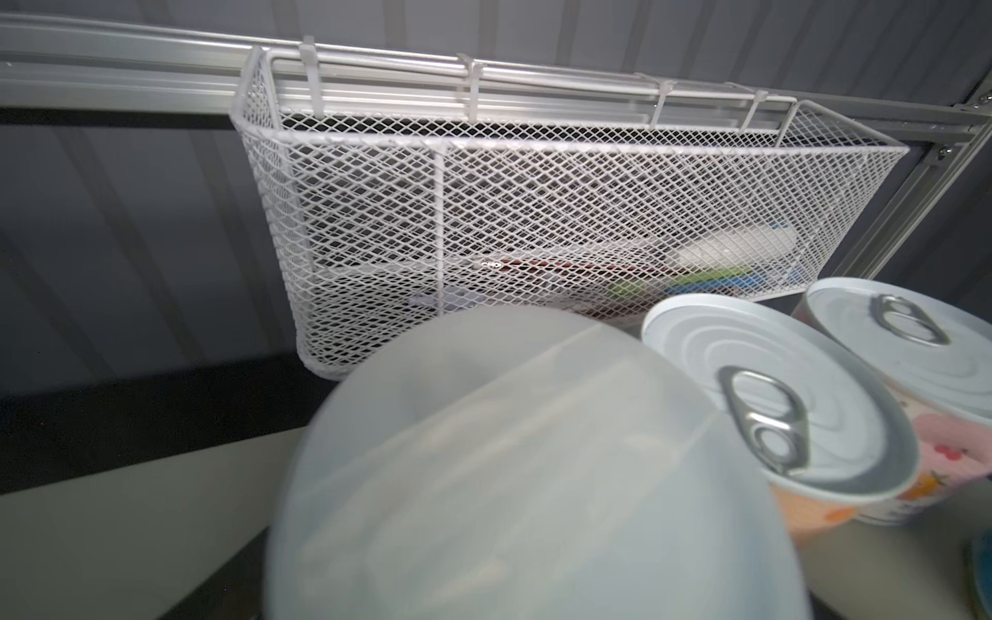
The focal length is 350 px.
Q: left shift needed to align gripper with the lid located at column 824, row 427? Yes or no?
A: No
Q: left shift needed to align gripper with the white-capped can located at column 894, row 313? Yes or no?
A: No
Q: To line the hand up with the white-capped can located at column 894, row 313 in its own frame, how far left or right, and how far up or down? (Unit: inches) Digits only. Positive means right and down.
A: (6.6, -0.8)
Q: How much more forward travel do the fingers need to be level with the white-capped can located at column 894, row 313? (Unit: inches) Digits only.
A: 2.6
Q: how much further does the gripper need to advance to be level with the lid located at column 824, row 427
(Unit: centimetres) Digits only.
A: 1.1
